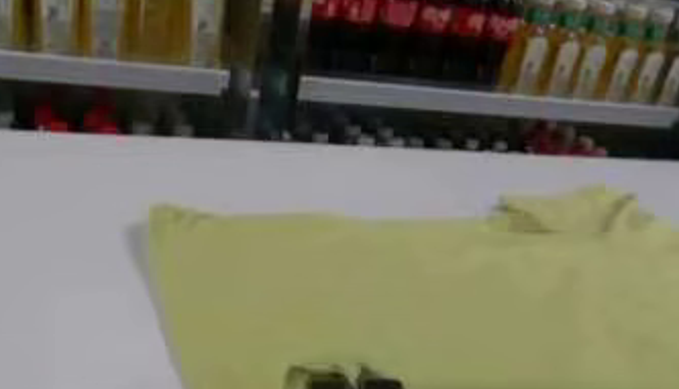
* **the spot at pixel [319, 231] camera distance:** 45.3 cm
* **the spot at pixel [9, 361] camera range:** 28.1 cm
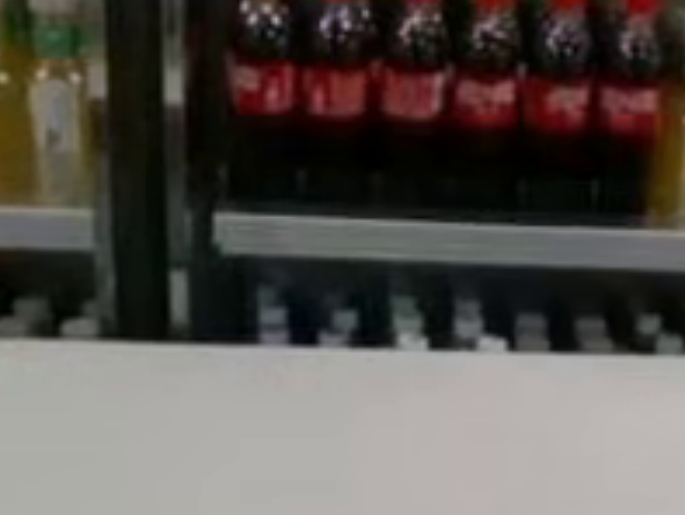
* **the spot at pixel [596, 346] camera distance:** 122.7 cm
* **the spot at pixel [610, 398] camera range:** 59.8 cm
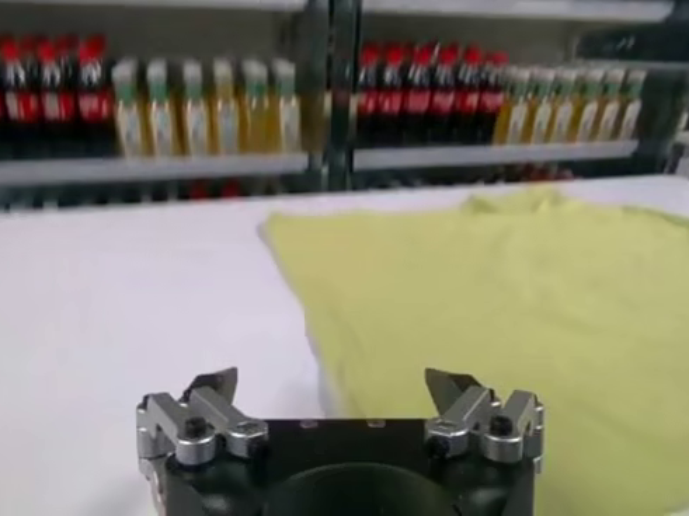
* **the spot at pixel [545, 230] camera distance:** 57.1 cm
* **the spot at pixel [679, 276] camera range:** 48.2 cm
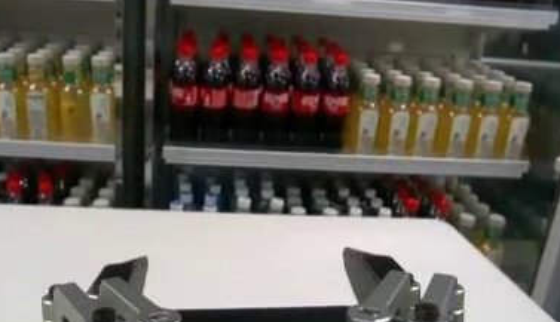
* **the spot at pixel [458, 120] camera distance:** 118.8 cm
* **the spot at pixel [25, 88] camera range:** 106.1 cm
